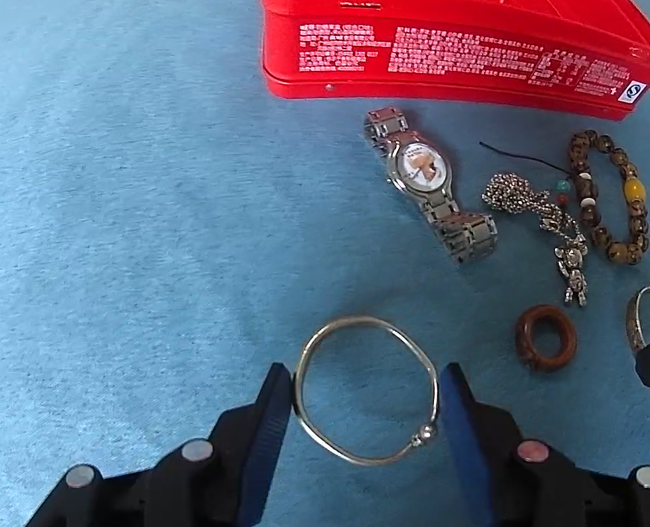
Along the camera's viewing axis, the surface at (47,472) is 11.9 centimeters out.
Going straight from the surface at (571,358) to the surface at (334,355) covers 10.2 centimeters.
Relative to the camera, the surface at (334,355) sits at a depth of 14.6 centimeters.
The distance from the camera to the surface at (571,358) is 14.9 centimeters.
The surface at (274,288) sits 15.6 centimeters from the camera.
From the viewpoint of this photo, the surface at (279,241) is 16.4 centimeters away.
